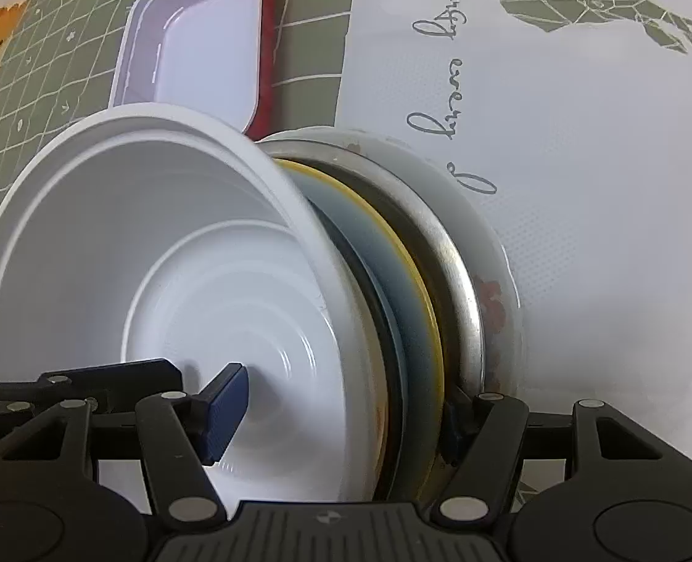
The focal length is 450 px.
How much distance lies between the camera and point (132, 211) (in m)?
0.131

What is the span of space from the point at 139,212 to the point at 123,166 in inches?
0.76

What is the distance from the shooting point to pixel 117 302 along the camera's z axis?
5.86 inches

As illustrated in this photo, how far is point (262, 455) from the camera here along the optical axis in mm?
142

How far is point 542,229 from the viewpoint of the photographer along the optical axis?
193 millimetres

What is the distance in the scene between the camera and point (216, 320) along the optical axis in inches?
5.94

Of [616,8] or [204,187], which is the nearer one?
[204,187]

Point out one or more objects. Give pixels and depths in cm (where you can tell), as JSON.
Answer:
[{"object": "white scalloped plate", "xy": [496, 244]}, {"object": "white table runner", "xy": [599, 158], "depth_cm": 18.7}, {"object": "metal dish", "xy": [452, 257]}, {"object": "white bowl", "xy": [150, 244], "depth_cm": 14.2}]

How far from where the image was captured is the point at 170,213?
0.442ft

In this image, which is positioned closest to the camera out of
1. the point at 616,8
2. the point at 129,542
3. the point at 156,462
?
the point at 129,542

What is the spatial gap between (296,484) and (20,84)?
543mm

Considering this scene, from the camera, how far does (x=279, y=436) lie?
0.458 feet

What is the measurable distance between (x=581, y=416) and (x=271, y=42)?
0.262 meters

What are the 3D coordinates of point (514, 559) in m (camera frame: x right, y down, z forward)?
(0.021, 0.035, 0.047)

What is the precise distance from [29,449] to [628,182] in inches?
9.12

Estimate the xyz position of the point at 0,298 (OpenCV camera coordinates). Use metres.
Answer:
(-0.112, 0.007, 0.119)

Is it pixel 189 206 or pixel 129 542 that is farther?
pixel 189 206

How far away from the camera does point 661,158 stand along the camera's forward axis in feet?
0.571
